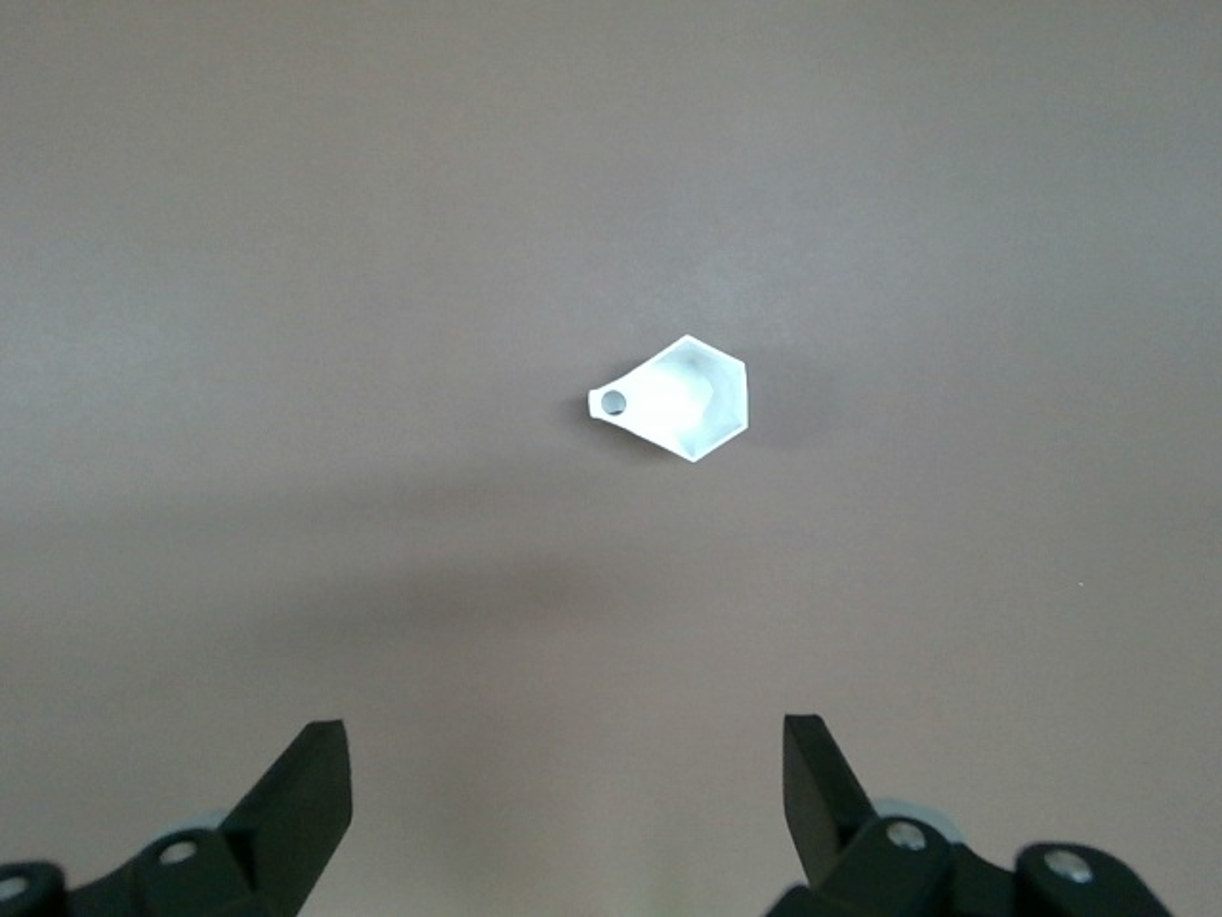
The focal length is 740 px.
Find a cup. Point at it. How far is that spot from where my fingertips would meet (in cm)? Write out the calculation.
Where the fingertips would meet: pixel (567, 730), depth: about 16.4 cm
Cup: pixel (674, 402), depth: about 56.6 cm
Forward = object depth - fingertip depth = 56.6 - 16.4 = 40.2 cm
Right of the fingertips: about 5.6 cm
Down from the fingertips: about -10.5 cm
Distance = sqrt(forward^2 + right^2 + down^2) = sqrt(40.2^2 + 5.6^2 + (-10.5)^2) = 41.9 cm
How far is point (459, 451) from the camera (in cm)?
60.7
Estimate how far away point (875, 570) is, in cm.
61.8
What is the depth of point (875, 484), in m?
0.610
